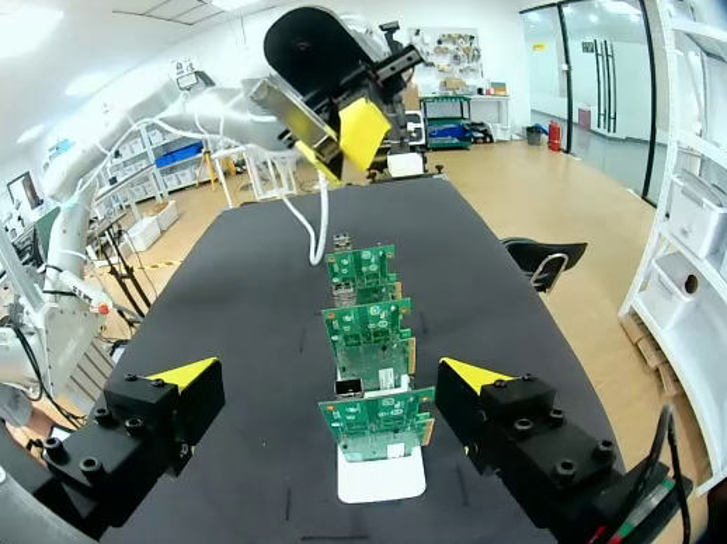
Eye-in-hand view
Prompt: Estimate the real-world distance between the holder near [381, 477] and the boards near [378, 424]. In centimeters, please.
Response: approximately 10.8 cm

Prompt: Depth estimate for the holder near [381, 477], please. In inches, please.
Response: approximately 8.9 in

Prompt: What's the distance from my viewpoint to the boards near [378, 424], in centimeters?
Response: approximately 17.2 cm

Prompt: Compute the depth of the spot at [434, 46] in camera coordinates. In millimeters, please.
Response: approximately 2842 mm

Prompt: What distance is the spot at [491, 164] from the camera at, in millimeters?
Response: approximately 2894 mm

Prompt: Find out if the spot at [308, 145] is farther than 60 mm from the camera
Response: yes

